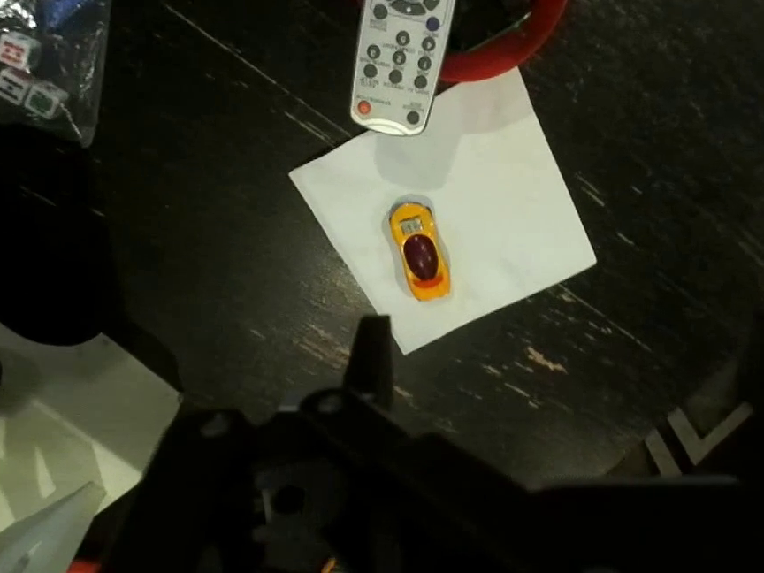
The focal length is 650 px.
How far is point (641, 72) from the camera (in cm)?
42.5
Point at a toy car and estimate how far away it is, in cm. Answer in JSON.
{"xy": [431, 289], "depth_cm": 46.2}
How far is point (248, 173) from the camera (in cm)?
43.3
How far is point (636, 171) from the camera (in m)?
0.45
